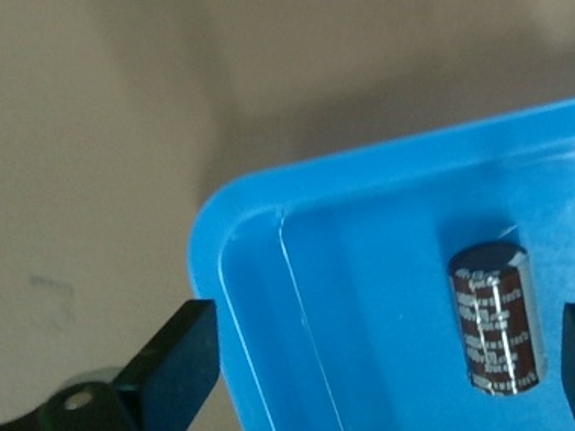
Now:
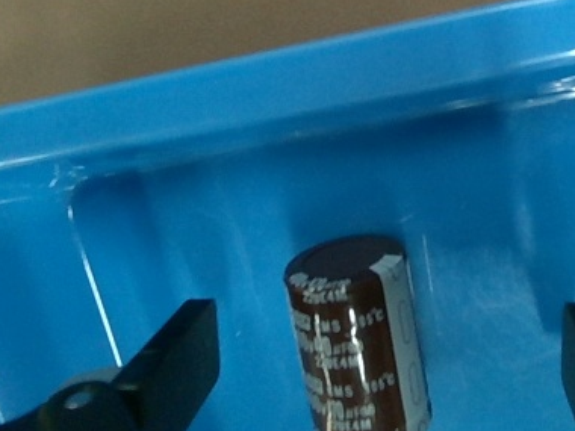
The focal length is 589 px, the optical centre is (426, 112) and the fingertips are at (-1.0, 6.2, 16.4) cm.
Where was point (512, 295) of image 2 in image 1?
out of view
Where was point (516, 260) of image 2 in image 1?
out of view
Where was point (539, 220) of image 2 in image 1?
out of view
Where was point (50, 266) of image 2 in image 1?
[271, 271]
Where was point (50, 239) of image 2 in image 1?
[270, 254]
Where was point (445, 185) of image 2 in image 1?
[547, 206]
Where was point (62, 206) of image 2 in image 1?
[276, 231]
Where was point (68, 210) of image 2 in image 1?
[279, 233]
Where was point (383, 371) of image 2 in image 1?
[521, 331]
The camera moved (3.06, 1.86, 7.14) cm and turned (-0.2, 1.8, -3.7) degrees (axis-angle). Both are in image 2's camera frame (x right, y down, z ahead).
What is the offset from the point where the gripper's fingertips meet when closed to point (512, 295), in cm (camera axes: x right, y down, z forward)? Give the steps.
Match in image 1: out of view, so can't triangulate
Depth ≈ 15.5 cm
Right of the camera = (x − centre x) × depth / focal length = (512 − 426) × 15.5 / 589 = 2.3 cm
Down from the camera = (y − centre y) × depth / focal length = (295 − 112) × 15.5 / 589 = 4.8 cm
From the fingertips = (right, down, depth) − fingertips = (2.3, 4.8, 15.5) − (-1.0, 6.2, 16.4) = (3.3, -1.4, -0.9) cm
Between the fingers? maybe
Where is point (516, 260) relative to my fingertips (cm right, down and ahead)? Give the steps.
Match in image 1: out of view, so can't triangulate
Depth ≈ 15.2 cm
Right of the camera = (x − centre x) × depth / focal length = (516 − 426) × 15.2 / 589 = 2.3 cm
Down from the camera = (y − centre y) × depth / focal length = (260 − 112) × 15.2 / 589 = 3.8 cm
From the fingertips = (right, down, depth) − fingertips = (2.3, 3.8, 15.2) − (-1.0, 6.2, 16.4) = (3.3, -2.4, -1.2) cm
Between the fingers? no
